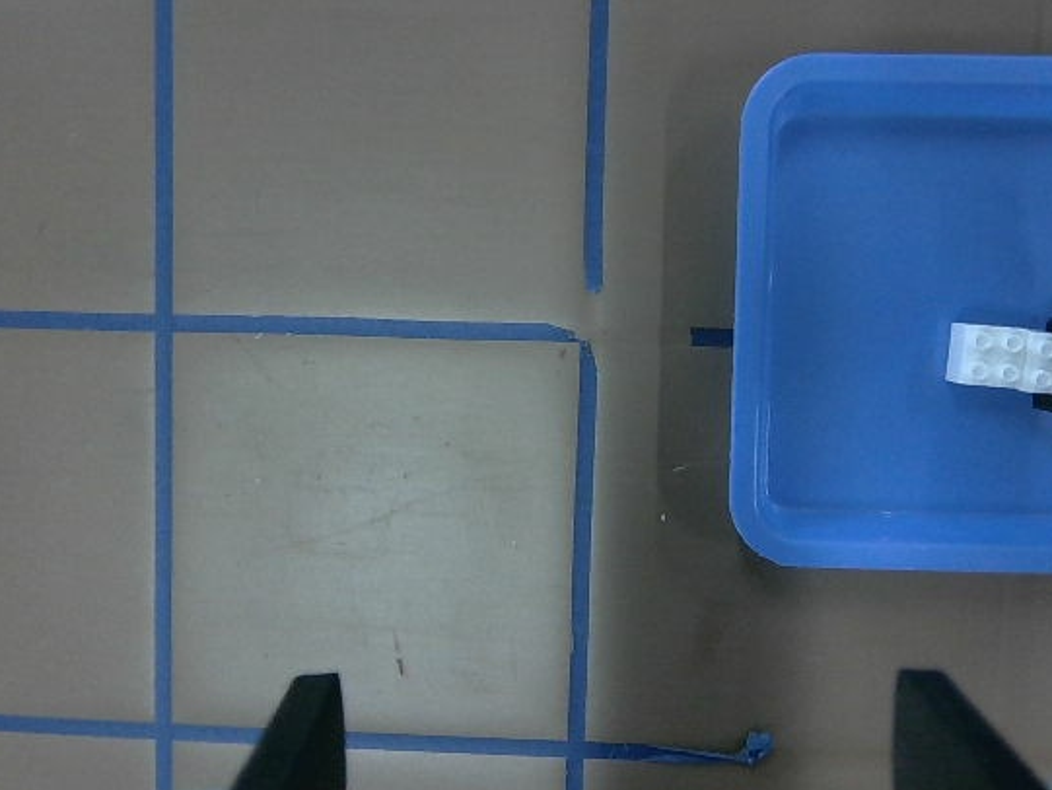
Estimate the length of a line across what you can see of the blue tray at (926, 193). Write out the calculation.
Real size: about 26.3 cm
Opposite edges: (950, 569), (955, 57)
Size in the image = sqrt((955 - 950)^2 + (569 - 57)^2) = 512 px
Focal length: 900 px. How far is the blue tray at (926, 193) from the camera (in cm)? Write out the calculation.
Distance = focal length * real size / size in the image = 900 * 26.3 / 512 = 46.2 cm
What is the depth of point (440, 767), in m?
0.524
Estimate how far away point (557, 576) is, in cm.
51.4
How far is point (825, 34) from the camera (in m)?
0.489
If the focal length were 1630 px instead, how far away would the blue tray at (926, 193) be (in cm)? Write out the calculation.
Distance = focal length * real size / size in the image = 1630 * 26.3 / 512 = 83.7 cm
